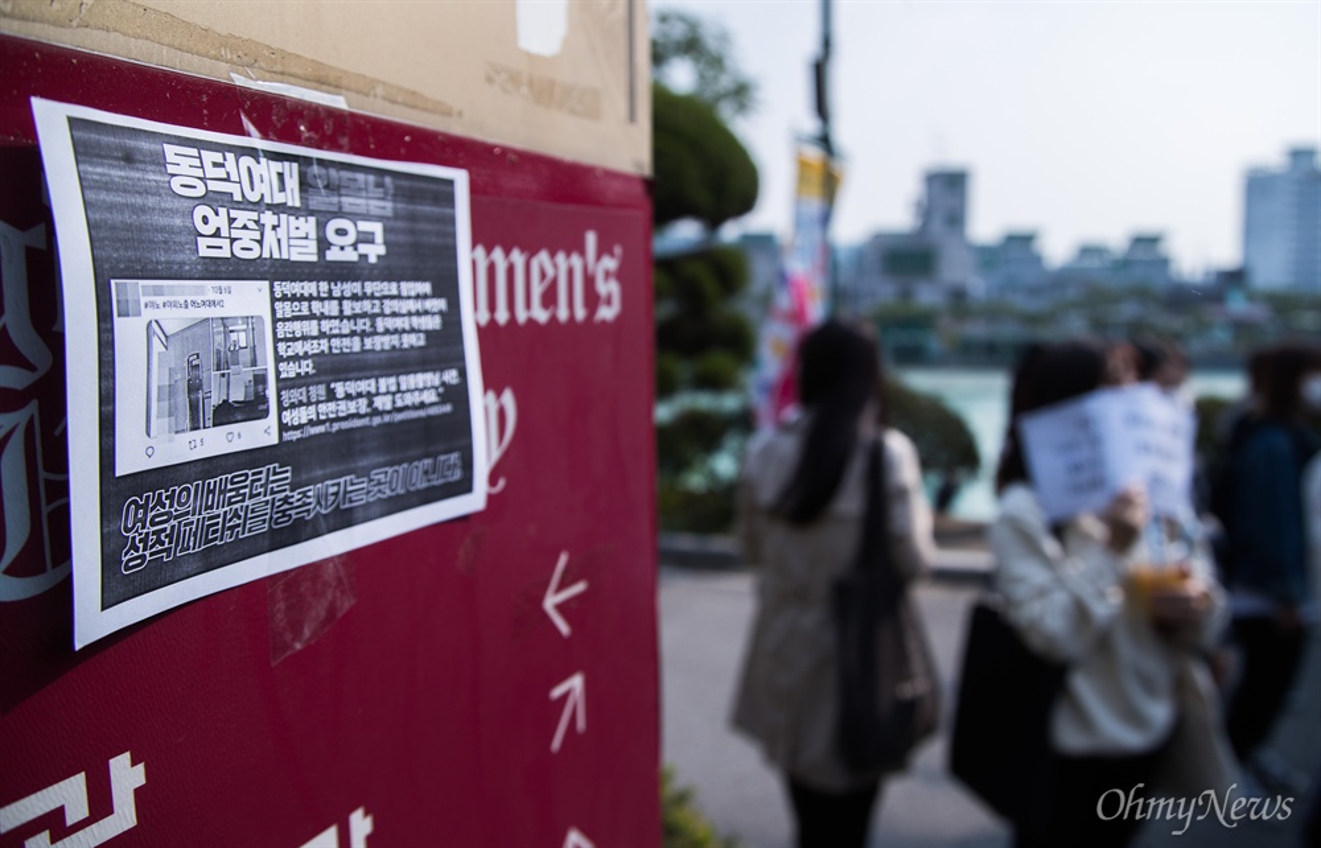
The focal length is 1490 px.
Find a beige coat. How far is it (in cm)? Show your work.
Location: (805, 596)
Edge pixels: (784, 770), (860, 440)
Size in pixels = sqrt((860 - 784)**2 + (770 - 440)**2) = 339 px
Actual size ~ 70.0 cm
Distance = focal length * actual size / size in pixels = 1490 * 70.0 / 339 = 307.7 cm
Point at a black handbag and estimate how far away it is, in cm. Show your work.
Location: (880, 650)
Edge pixels: (872, 444), (888, 769)
Size in pixels = sqrt((888 - 872)**2 + (769 - 444)**2) = 325 px
Actual size ~ 65.9 cm
Distance = focal length * actual size / size in pixels = 1490 * 65.9 / 325 = 302.1 cm
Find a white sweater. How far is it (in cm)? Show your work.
Location: (1091, 629)
Edge pixels: (1012, 486), (1157, 742)
Size in pixels = sqrt((1157 - 1012)**2 + (742 - 486)**2) = 294 px
Actual size ~ 56.4 cm
Distance = focal length * actual size / size in pixels = 1490 * 56.4 / 294 = 285.8 cm
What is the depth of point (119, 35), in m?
1.458
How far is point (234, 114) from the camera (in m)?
1.513
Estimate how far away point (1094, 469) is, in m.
2.840
